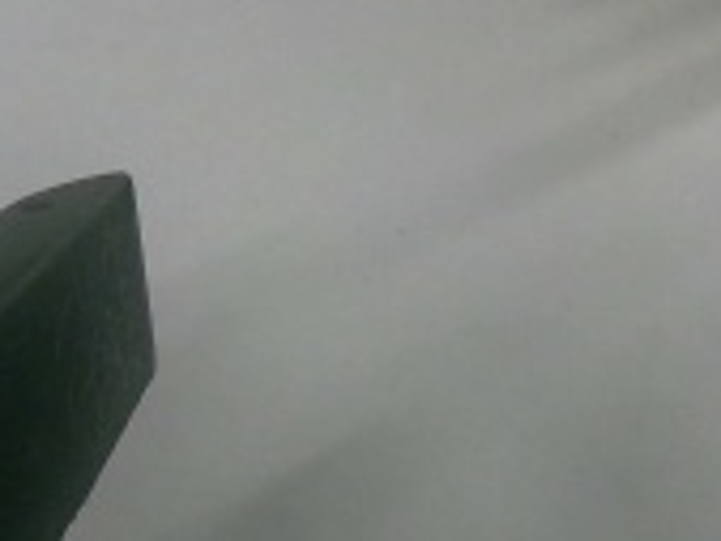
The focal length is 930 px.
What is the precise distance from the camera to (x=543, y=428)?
0.122 metres

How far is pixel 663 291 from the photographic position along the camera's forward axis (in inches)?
5.23

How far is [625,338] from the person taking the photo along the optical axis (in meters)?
0.129

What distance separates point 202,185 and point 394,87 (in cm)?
3.7

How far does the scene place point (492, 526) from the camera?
0.114m

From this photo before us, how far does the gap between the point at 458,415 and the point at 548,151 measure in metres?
0.050

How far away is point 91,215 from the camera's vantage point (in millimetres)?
90

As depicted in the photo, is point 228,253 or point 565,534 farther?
point 228,253

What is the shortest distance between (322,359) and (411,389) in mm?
13

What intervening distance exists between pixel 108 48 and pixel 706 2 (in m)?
0.109

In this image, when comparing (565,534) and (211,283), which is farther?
(211,283)

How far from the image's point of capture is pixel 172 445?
12.2 cm

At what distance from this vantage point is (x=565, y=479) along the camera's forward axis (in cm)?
11.8

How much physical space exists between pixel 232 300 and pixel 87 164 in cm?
3.6

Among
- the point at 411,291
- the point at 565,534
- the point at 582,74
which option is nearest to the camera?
the point at 565,534

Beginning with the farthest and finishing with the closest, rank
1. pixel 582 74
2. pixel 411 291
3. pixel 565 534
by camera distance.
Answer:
pixel 582 74 → pixel 411 291 → pixel 565 534

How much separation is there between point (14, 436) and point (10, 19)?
0.376 feet

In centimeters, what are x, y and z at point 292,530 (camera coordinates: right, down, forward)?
(-0.8, 3.2, 11.5)

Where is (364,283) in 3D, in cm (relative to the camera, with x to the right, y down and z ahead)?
(0.1, 0.2, 13.5)

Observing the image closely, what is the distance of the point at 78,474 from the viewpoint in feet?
0.285

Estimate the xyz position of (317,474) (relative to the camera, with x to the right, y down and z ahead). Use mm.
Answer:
(-5, 26, 119)

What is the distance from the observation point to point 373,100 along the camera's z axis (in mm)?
156

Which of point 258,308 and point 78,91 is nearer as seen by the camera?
point 258,308
